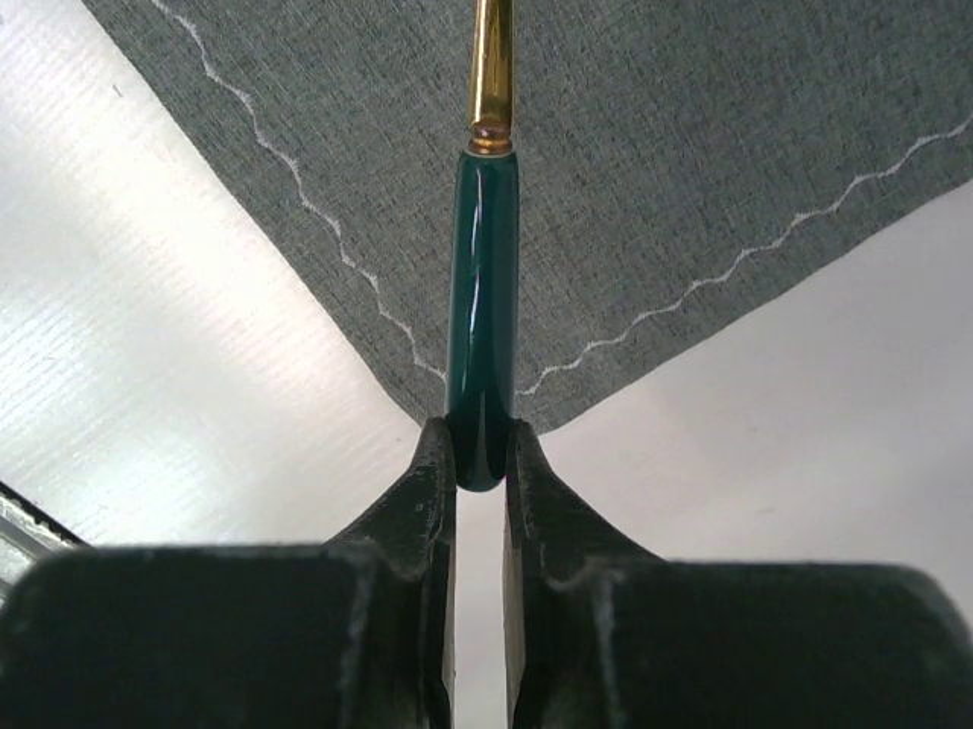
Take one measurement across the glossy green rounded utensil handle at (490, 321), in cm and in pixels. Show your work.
Actual span ≈ 1.3 cm
Opposite edges: (451, 320), (516, 322)
Span in the image = √((516 - 451)² + (322 - 320)²) = 65 px
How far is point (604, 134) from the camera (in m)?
0.196
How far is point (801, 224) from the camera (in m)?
0.212
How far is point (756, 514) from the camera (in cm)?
27.0
